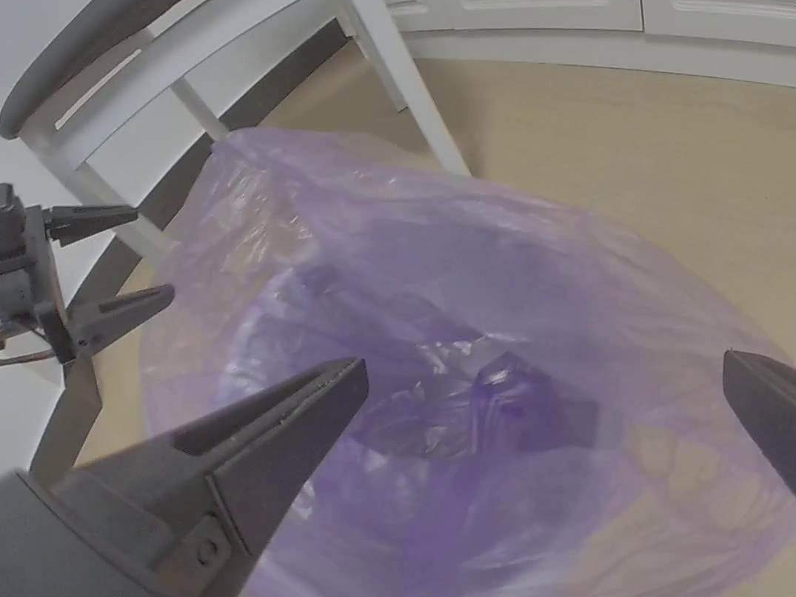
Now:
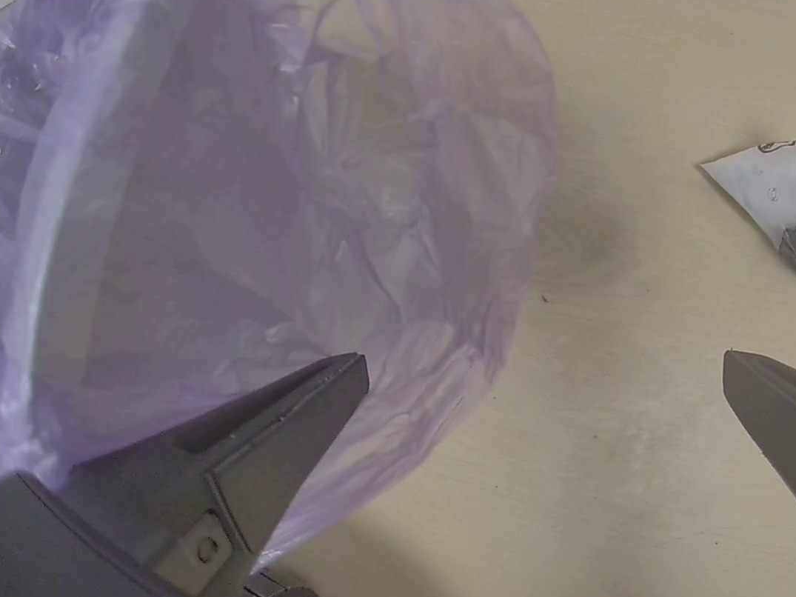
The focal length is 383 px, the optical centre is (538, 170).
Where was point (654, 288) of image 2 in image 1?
[750, 465]
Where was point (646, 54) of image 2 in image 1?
[751, 282]
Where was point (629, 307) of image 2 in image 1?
[730, 478]
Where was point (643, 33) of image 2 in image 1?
[749, 264]
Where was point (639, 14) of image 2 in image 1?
[745, 247]
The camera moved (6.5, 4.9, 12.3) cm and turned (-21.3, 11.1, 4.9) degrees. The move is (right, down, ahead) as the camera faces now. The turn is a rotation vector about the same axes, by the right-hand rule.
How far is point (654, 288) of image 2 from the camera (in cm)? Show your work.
Same point in image 1: (750, 465)
Lens distortion: too large to triangulate
Depth by eye ~ 24.2 cm
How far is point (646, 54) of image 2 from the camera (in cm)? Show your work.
Same point in image 1: (751, 282)
Lens distortion: too large to triangulate
Depth by eye ~ 30.4 cm
